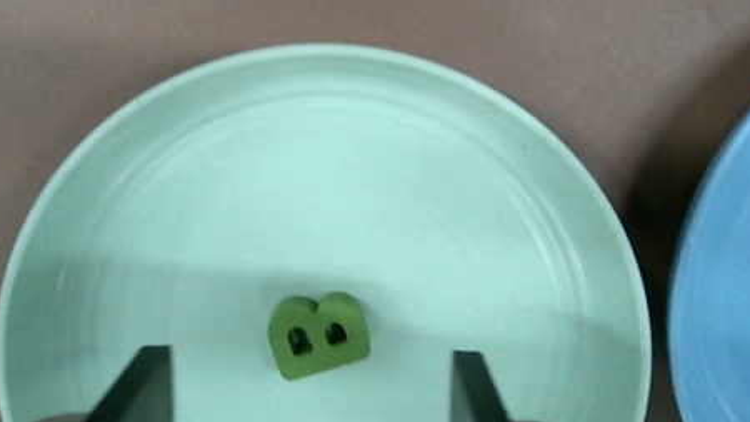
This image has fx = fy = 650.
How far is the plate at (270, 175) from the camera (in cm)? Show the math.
True size ≈ 18.5 cm
Edges: (2, 294), (642, 294)
Size in pixels = 642 − 2 = 640 px
Distance from the camera = focal length × true size ÷ size in pixels = 650 × 18.5 ÷ 640 = 18.8 cm
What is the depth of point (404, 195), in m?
0.205
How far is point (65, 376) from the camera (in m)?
0.204
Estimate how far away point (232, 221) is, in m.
0.207
